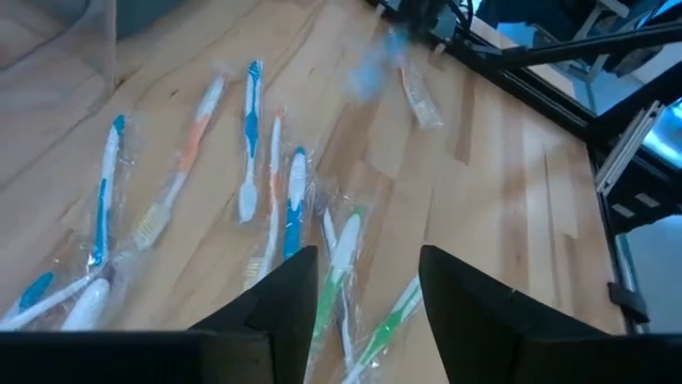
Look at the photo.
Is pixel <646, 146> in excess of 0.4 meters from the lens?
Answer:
Yes
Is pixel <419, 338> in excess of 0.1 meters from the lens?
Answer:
Yes
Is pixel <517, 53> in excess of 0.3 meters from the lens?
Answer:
Yes
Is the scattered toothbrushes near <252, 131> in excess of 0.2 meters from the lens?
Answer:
Yes
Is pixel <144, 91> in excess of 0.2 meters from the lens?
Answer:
Yes
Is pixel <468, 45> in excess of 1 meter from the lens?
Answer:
No
